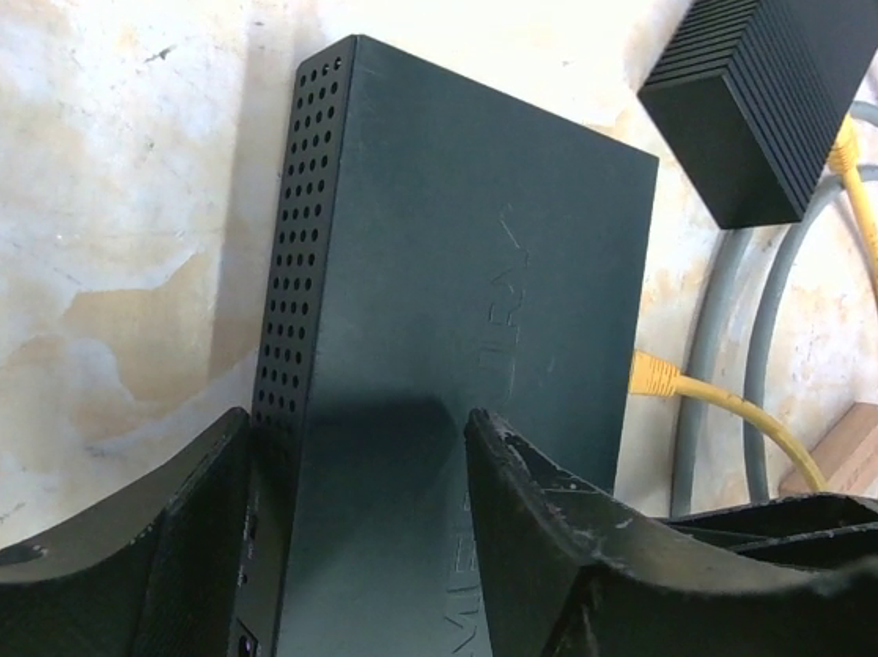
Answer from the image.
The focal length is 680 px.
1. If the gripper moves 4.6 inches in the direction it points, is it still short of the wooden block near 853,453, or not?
No
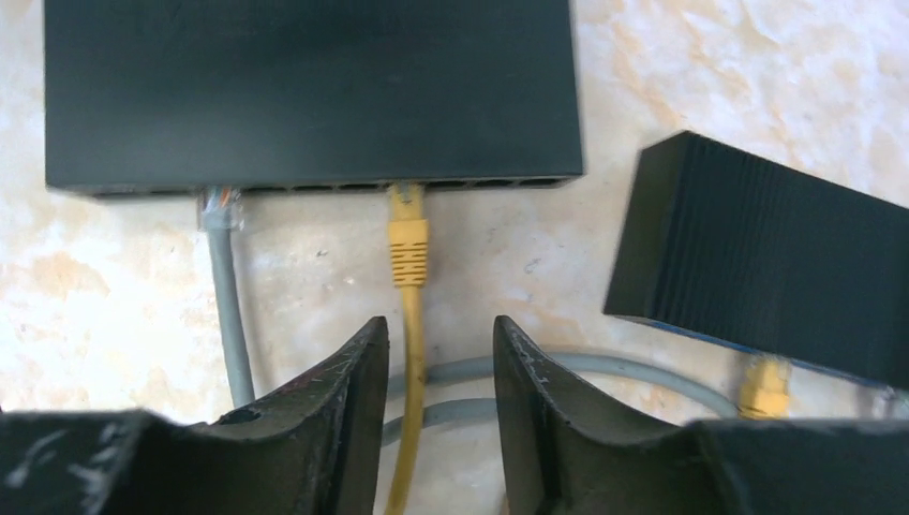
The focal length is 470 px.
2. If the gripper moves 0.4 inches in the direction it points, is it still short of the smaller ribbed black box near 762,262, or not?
Yes
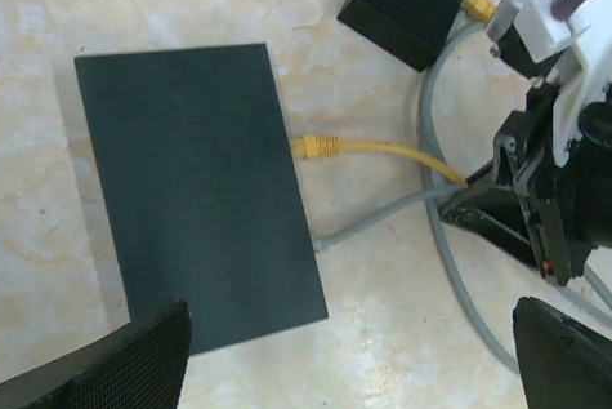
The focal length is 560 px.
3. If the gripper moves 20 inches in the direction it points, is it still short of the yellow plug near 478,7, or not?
No
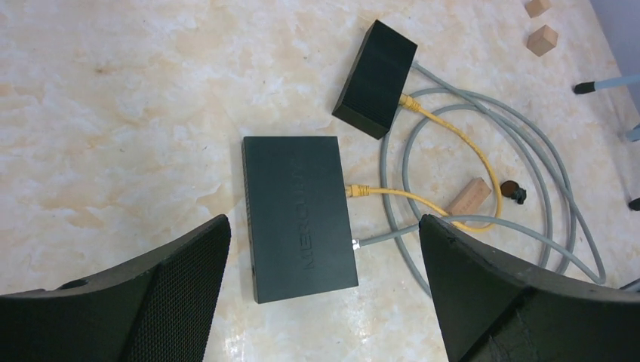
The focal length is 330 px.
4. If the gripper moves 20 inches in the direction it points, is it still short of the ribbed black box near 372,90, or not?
No
